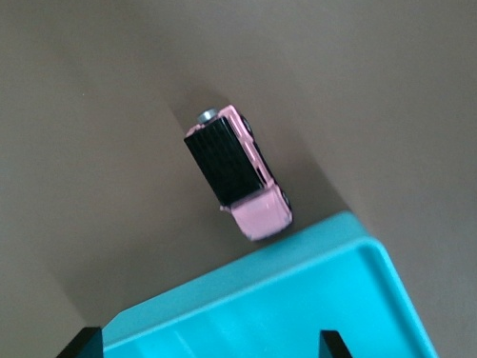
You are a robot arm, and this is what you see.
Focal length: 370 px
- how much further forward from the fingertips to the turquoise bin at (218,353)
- ~24.5 centimetres
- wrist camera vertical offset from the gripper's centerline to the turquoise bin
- down by 14.3 centimetres
